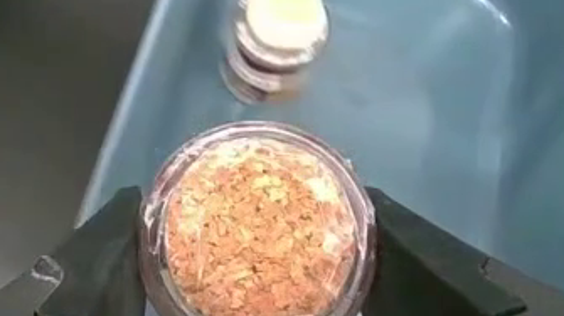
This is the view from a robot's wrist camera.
Question: Distance of pixel x=549, y=210 from the lens, in centimeters? No need to be exact. Answer in JSON.
Answer: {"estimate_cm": 24}

Question: Give me the depth of the pale cap at x=276, y=27. Answer in centimeters. No need to be exact. Answer in JSON.
Answer: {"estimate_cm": 22}

Question: Camera-to-pixel x=335, y=237 range, in centimeters? No need to be exact. Answer in JSON.
Answer: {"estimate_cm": 9}

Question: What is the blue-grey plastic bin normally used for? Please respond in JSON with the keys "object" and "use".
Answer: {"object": "blue-grey plastic bin", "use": "holding and carrying items"}

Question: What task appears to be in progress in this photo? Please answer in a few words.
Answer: Picking up or placing a round object

Question: What's the depth of pixel x=233, y=83 in this frame, in centimeters? No need to be exact. Answer in JSON.
Answer: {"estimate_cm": 26}

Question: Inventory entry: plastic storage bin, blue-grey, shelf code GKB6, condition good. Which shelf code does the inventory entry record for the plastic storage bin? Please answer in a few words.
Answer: Shelf code GKB6

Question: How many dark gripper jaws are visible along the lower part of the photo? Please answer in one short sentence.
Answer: Two dark gripper jaws are visible.

